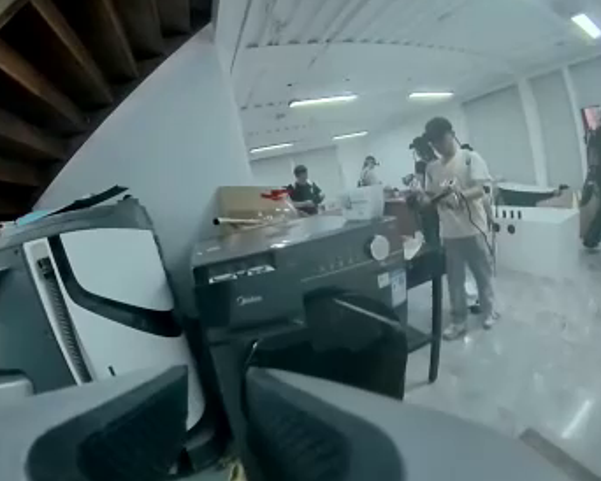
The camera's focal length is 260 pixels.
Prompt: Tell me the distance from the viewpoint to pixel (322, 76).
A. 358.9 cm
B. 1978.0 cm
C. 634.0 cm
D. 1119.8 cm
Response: A

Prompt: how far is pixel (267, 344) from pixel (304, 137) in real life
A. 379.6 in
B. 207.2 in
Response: B

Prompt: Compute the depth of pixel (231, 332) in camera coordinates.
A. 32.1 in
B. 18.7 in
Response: B

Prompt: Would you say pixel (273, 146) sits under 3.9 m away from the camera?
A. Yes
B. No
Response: B

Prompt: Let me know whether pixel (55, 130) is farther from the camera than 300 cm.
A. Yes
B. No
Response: B

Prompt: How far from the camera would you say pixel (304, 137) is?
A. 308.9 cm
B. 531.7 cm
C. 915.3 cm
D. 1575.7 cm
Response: B

